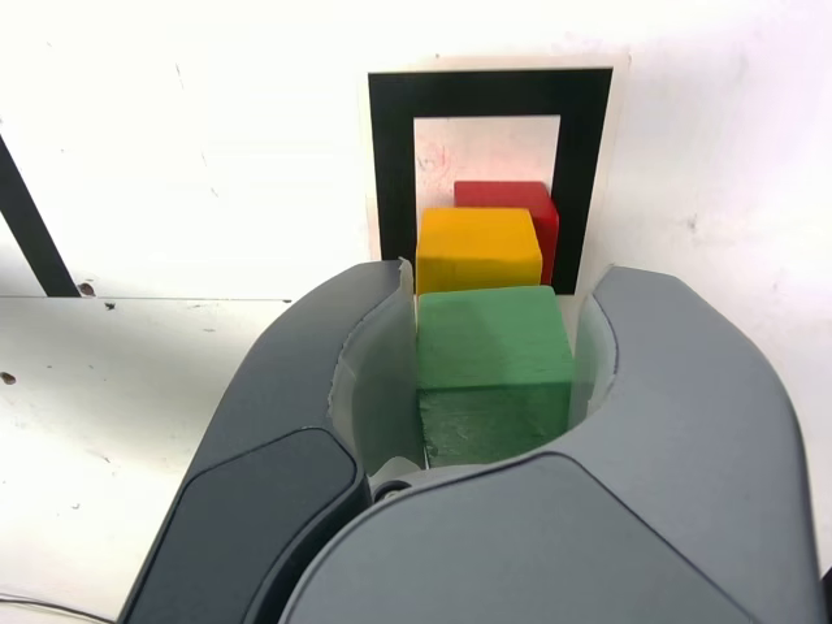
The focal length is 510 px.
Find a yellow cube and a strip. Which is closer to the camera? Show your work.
Yellow cube: pixel (477, 248), depth ≈ 16.5 cm
Strip: pixel (33, 228), depth ≈ 25.5 cm
Compare the depths: 16.5 < 25.5
Closer to the camera: yellow cube
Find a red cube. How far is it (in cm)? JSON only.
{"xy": [514, 195], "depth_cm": 21.6}
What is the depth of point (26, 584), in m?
0.470
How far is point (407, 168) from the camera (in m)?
0.226
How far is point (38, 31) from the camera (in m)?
0.204
